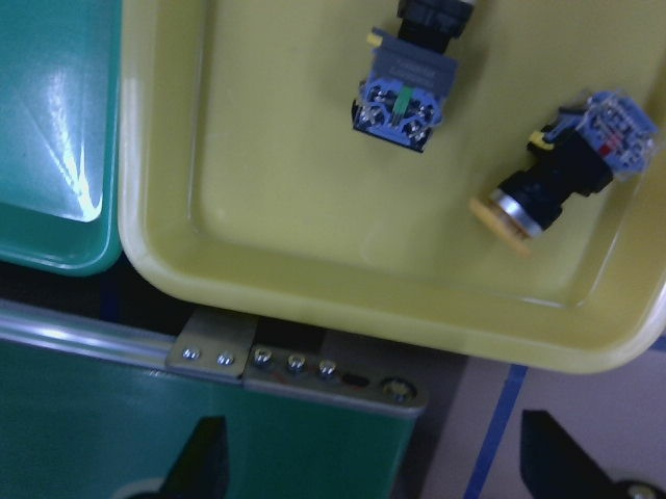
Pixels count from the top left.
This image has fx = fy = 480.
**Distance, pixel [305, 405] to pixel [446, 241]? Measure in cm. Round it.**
11

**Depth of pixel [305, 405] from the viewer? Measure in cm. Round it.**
21

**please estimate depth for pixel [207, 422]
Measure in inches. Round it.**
5

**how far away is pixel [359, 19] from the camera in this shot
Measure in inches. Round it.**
8

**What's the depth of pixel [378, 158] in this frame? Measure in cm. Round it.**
24

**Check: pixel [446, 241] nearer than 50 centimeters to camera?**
yep

